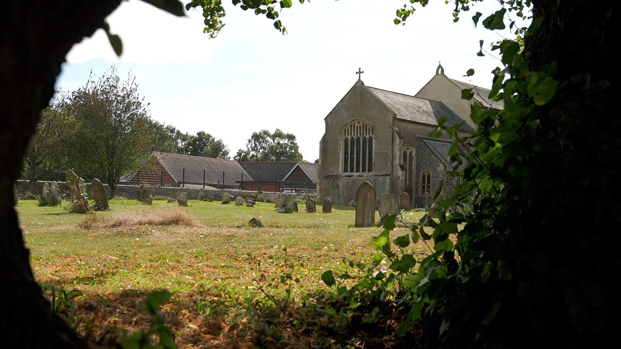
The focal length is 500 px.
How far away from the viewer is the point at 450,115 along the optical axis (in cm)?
3919

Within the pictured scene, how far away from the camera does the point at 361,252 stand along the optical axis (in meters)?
8.23

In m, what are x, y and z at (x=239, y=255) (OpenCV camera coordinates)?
(-1.10, 1.25, 7.77)

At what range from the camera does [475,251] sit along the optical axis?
8.26 feet

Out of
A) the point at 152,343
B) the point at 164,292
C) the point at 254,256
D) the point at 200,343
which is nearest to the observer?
the point at 164,292

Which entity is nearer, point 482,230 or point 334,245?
point 482,230

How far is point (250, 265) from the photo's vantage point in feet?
21.5

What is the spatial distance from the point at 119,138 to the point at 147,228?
21.1m

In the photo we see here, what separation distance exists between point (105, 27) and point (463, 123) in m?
1.93

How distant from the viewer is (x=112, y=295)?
12.6ft

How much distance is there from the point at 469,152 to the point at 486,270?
656 mm

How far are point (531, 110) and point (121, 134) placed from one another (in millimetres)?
31500

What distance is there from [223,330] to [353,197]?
3257 cm

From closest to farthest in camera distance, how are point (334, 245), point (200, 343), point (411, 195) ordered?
point (200, 343) → point (334, 245) → point (411, 195)

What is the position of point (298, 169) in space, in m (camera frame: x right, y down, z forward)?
(-1.50, -0.62, 61.97)

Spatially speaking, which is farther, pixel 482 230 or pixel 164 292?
pixel 482 230

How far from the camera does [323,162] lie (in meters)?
37.6

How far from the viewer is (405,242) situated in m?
2.65

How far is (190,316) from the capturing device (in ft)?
11.0

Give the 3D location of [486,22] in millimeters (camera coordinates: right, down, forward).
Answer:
(848, -733, 2410)

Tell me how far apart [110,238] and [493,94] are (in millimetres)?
9240

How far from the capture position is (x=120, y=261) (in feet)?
22.1

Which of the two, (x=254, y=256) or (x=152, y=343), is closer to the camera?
(x=152, y=343)
